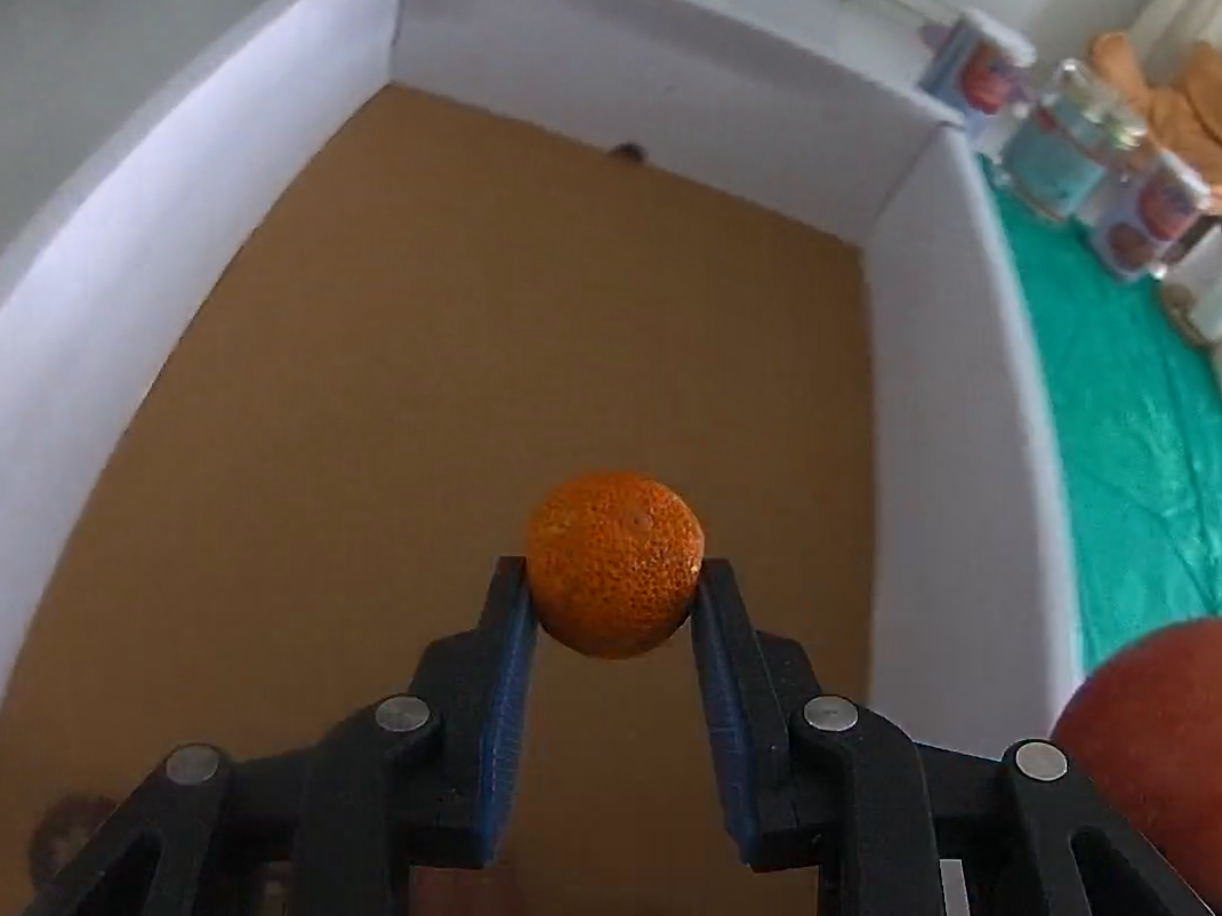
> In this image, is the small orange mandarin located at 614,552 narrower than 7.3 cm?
yes
